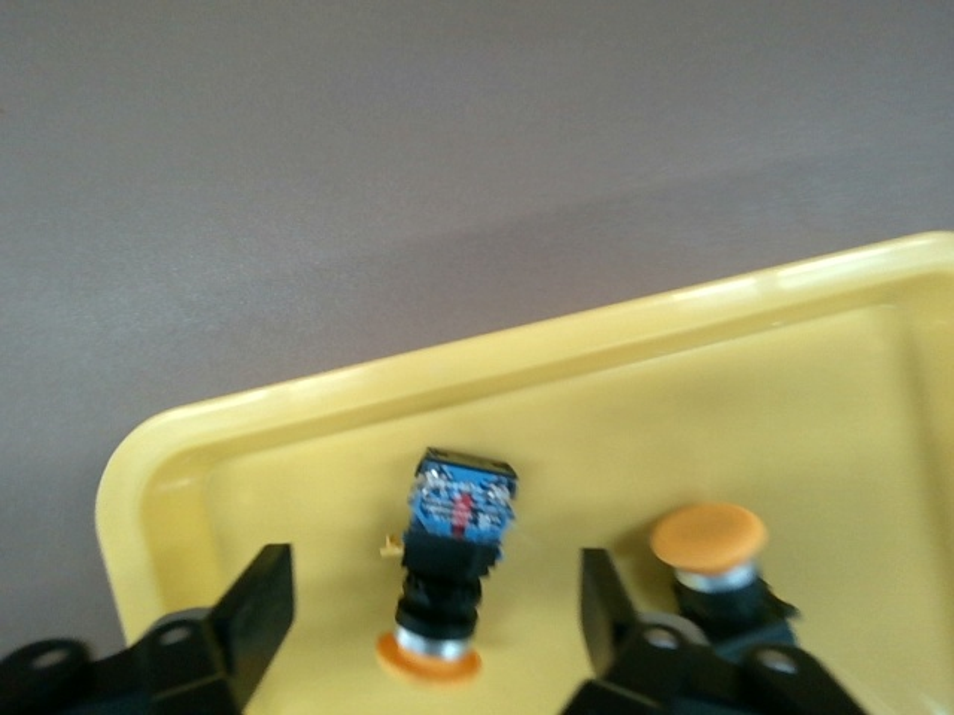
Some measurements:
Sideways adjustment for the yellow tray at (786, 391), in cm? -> 13.3 right
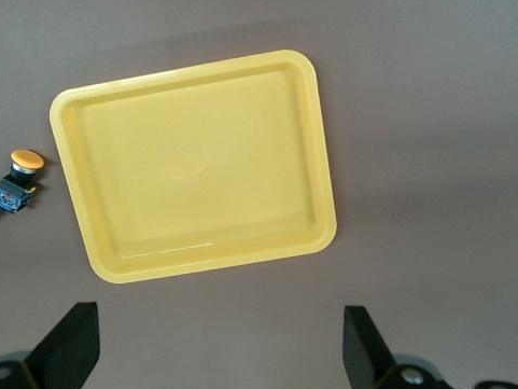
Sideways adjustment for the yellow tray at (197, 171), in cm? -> 6.0 left
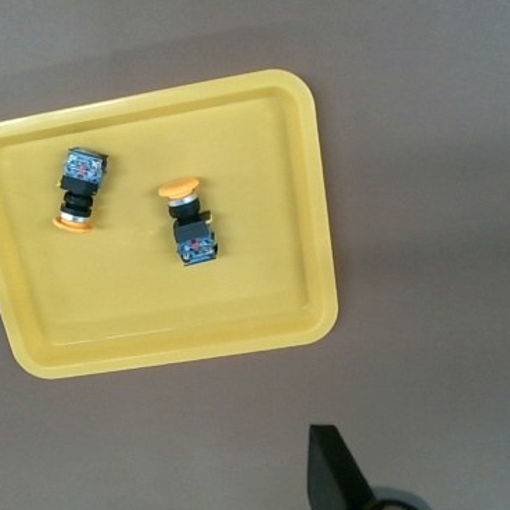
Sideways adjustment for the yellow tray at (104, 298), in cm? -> 7.8 left
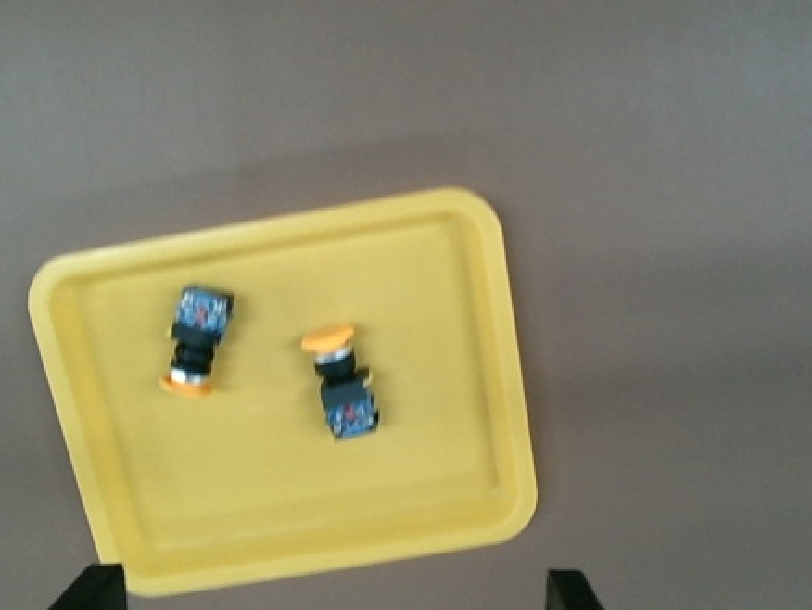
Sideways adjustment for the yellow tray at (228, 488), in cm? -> 11.3 left
